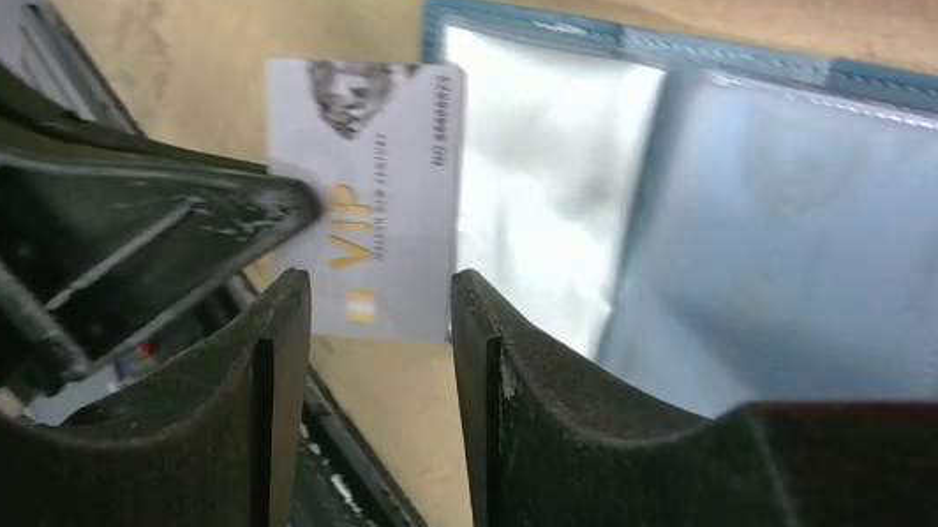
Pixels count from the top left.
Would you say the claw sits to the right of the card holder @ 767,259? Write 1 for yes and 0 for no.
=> 0
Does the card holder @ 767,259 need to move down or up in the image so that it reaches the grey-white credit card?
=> Up.
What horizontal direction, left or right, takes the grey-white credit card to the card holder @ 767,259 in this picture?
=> Right.
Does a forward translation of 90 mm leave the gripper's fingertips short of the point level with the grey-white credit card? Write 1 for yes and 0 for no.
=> 0
